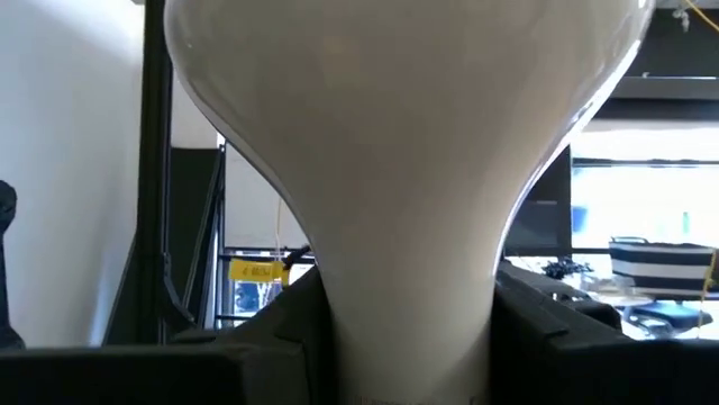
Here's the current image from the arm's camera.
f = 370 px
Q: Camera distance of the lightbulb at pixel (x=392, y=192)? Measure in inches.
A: About 2.5 in
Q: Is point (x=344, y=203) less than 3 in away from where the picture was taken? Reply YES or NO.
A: YES
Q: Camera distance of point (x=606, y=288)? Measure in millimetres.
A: About 1868 mm
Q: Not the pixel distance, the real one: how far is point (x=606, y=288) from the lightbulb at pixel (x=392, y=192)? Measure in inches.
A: About 87.9 in
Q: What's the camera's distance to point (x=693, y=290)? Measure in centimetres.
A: About 184.0 cm
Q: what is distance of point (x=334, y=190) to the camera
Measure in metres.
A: About 0.066 m
